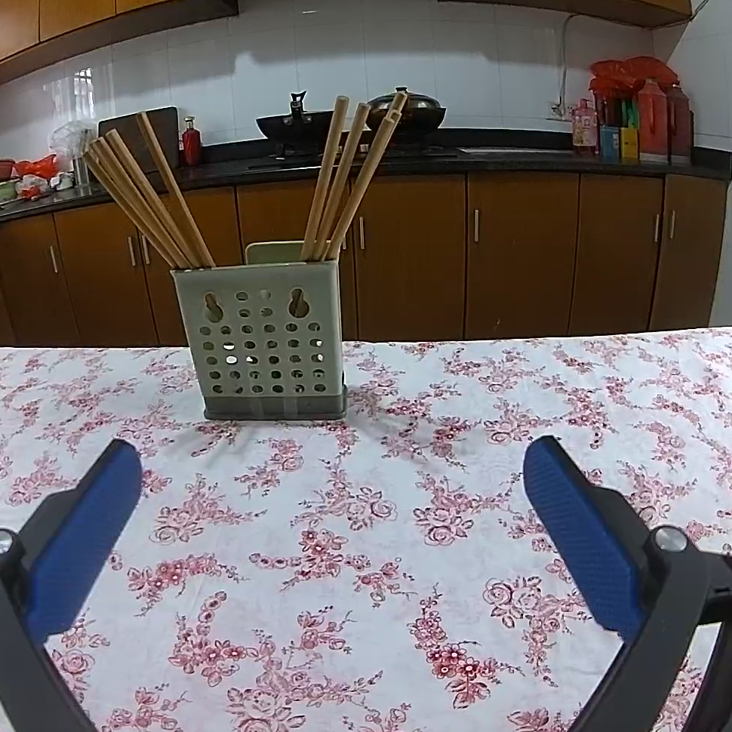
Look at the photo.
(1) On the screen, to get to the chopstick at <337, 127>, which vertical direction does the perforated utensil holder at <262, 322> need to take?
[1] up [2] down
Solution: 1
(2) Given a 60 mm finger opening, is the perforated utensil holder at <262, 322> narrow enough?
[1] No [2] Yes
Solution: 1
